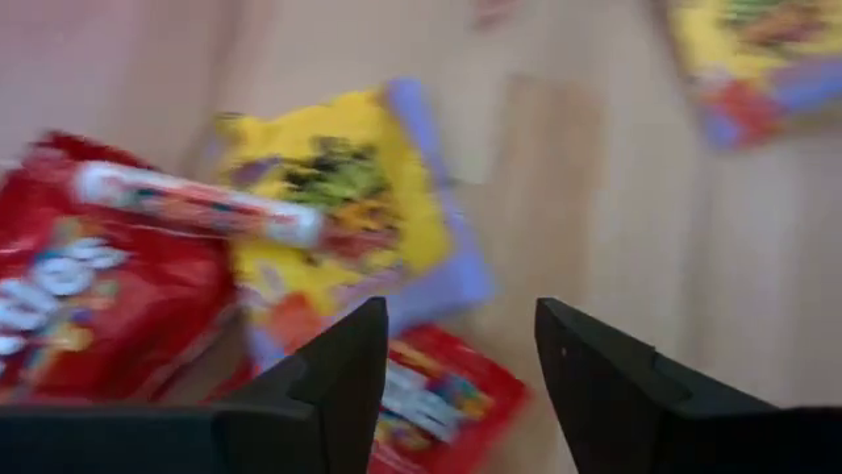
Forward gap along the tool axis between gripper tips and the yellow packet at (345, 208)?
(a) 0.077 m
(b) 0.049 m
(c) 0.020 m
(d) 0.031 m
d
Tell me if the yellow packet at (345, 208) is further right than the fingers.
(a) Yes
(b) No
b
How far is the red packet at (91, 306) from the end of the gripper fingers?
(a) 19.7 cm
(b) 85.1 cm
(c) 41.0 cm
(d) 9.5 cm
d
